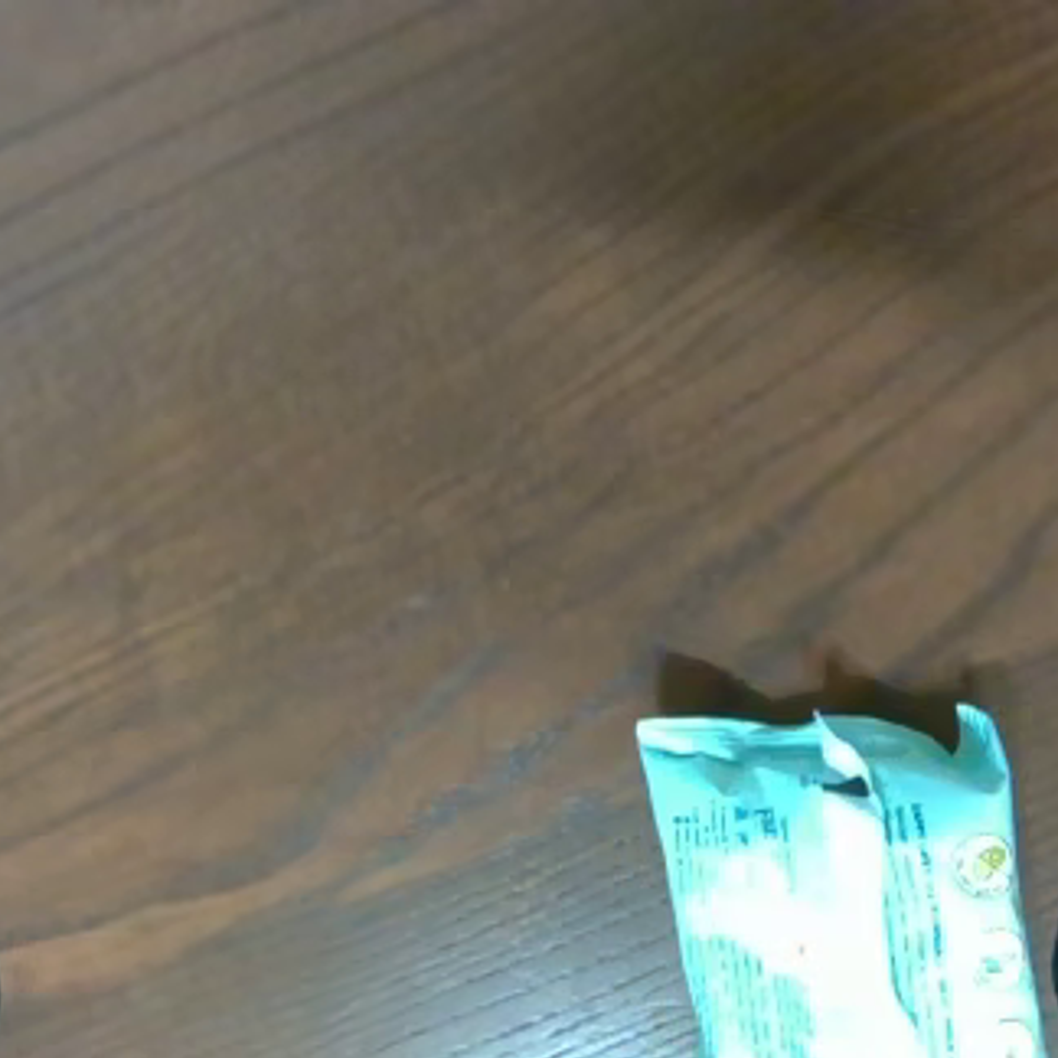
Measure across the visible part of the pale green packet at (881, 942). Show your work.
True size ≈ 6.8 cm
Edges: (688, 971), (1021, 922)
Size in pixels = √((1021 − 688)² + (971 − 922)²) = 337 px
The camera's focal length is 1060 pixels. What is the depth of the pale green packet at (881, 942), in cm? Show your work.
Depth = focal length × true size ÷ size in pixels = 1060 × 6.8 ÷ 337 = 21.4 cm
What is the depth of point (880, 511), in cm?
24.3
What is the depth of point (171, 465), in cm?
29.2
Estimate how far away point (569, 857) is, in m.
0.260
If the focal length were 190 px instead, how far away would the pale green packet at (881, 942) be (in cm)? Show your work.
Depth = focal length × true size ÷ size in pixels = 190 × 6.8 ÷ 337 = 3.8 cm
